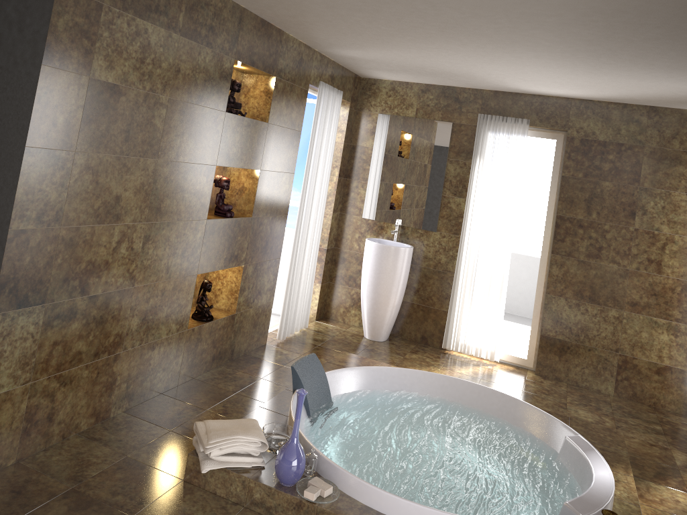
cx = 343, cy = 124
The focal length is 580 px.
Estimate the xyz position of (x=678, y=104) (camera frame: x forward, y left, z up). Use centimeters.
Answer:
(481, -278, 17)

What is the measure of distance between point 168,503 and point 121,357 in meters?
0.90

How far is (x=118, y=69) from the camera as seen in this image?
291cm

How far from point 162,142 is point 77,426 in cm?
151

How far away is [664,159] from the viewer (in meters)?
4.98

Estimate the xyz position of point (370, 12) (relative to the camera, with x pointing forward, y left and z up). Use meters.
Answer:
(3.51, -0.16, 0.68)

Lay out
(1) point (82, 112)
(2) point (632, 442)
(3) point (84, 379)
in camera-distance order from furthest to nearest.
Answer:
1. (2) point (632, 442)
2. (3) point (84, 379)
3. (1) point (82, 112)

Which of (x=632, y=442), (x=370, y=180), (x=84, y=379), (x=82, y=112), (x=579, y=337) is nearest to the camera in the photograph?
(x=82, y=112)

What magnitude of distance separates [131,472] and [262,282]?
77.8 inches

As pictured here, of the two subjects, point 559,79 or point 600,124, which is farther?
point 600,124

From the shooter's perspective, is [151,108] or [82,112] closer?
[82,112]

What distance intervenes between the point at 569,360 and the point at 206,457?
141 inches

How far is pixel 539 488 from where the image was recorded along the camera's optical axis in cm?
299

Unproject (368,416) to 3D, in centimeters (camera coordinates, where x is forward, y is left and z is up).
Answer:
(351, -15, -177)

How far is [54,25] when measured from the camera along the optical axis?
99.6 inches

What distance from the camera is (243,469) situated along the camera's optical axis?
104 inches

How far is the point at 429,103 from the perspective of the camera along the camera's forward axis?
19.0 ft

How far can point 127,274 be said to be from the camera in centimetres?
315

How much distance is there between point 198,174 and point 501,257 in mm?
3044

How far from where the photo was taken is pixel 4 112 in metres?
2.54

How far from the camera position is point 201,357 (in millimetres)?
3927

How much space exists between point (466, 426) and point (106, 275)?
7.72 feet

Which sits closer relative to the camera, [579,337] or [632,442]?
[632,442]
